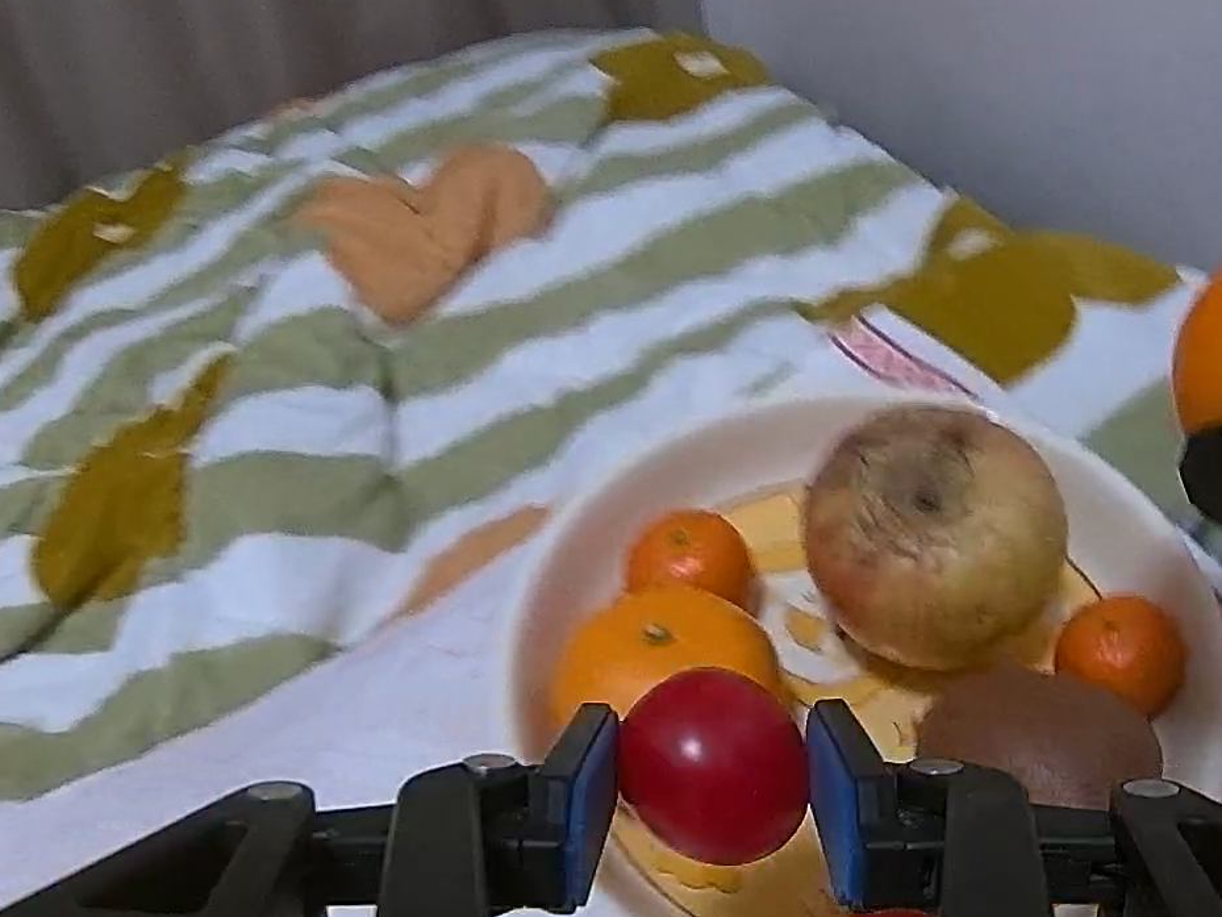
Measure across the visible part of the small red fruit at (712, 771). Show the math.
Real span ~ 3.0 cm
Endpoints: (712, 670), (712, 863)
Apparent span = 863 - 670 = 193 px
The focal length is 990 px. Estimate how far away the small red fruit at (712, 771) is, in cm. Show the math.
Distance from the camera = focal length * real span / apparent span = 990 * 3.0 / 193 = 15.4 cm
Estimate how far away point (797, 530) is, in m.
0.315
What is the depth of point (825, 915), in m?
0.230
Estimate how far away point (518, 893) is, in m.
0.107
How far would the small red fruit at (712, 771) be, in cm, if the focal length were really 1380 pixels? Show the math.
Distance from the camera = focal length * real span / apparent span = 1380 * 3.0 / 193 = 21.5 cm
